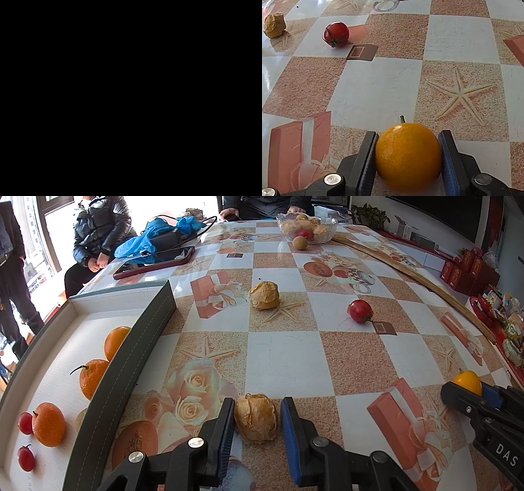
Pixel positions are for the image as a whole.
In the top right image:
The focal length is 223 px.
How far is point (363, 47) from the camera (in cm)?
19.2
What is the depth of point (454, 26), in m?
0.20
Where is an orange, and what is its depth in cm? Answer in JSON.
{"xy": [407, 157], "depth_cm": 9.3}
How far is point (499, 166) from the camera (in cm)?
11.4
